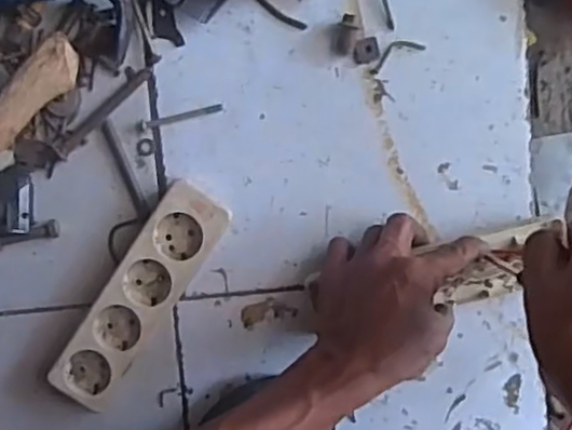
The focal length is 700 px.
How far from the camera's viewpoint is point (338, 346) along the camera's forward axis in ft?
1.611

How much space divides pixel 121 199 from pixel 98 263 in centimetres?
5.6

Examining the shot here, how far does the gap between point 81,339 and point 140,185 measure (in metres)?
0.134

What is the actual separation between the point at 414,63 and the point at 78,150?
275mm

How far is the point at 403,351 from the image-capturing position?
0.489 meters

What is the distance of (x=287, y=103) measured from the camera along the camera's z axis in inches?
22.64

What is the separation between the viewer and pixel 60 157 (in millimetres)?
558

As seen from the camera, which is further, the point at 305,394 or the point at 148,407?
the point at 148,407

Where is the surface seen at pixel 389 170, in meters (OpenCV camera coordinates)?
(0.079, -0.034, 0.578)

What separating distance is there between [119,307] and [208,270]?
0.260 feet

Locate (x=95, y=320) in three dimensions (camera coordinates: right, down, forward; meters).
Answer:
(-0.153, 0.084, 0.543)

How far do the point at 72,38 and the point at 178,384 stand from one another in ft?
0.969

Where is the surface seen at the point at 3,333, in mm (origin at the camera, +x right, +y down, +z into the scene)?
(-241, 100, 567)

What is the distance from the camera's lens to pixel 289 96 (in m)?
0.575

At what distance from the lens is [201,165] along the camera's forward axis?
1.867ft

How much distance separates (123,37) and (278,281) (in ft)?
0.748

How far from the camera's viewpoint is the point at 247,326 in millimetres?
575

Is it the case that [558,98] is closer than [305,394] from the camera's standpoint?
No

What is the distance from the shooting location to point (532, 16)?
602 millimetres

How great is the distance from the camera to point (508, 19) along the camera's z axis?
1.913 ft
